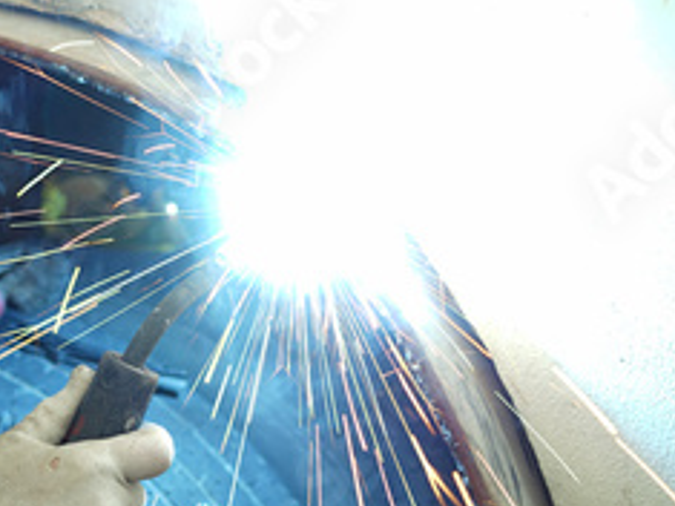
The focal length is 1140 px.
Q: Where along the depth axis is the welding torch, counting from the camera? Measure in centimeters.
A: 62.9 cm
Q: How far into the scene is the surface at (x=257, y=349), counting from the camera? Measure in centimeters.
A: 78.2 cm
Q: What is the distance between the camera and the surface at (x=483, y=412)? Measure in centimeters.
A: 61.0 cm
